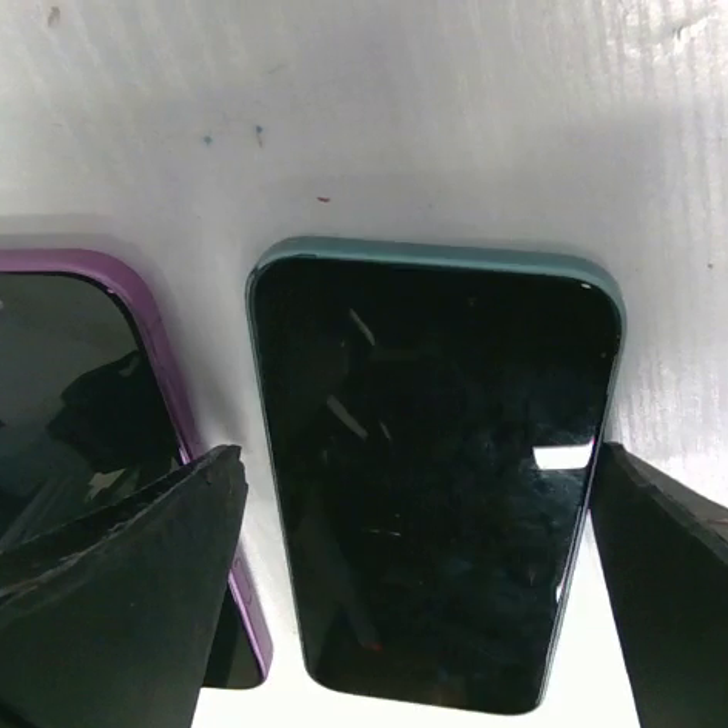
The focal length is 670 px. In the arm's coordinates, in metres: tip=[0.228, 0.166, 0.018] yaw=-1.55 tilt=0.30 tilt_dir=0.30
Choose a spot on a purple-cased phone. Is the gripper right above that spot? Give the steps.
Purple-cased phone: at (82, 262)
Where the gripper would land: (421, 451)
Gap right in the image: about -0.065 m
Gap up in the image: about 0.045 m
Image right, in the arm's axes = (cos(yaw), sin(yaw)) = (cos(-1.55), sin(-1.55)) = (0.021, -1.000)
Image up, in the arm's axes = (-sin(yaw), cos(yaw)) = (1.000, 0.021)
Move = gap right * image right + gap up * image up = -0.065 * (0.021, -1.000) + 0.045 * (1.000, 0.021) = (0.044, 0.066) m
Goal = tip + move = (0.228, 0.166) + (0.044, 0.066) = (0.272, 0.232) m
Distance to move = sqrt(0.044^2 + 0.066^2) = 0.079 m
Lined up (within 0.02 m)? 0.079 >= 0.02, so no
